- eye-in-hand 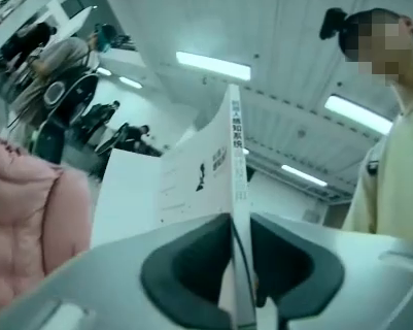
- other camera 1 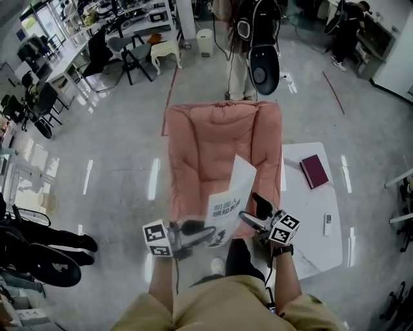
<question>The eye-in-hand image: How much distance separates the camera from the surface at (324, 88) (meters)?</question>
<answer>around 1.44 metres</answer>
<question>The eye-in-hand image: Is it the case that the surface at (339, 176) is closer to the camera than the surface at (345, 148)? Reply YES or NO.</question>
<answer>NO</answer>
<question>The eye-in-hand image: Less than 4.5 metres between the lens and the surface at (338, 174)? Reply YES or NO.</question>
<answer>YES</answer>
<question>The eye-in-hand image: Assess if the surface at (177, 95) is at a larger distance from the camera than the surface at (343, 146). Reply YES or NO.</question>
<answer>YES</answer>
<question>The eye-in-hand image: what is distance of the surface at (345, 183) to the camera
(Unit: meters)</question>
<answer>around 3.02 metres</answer>
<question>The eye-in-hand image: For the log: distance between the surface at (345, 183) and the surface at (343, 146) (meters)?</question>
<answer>around 1.66 metres</answer>
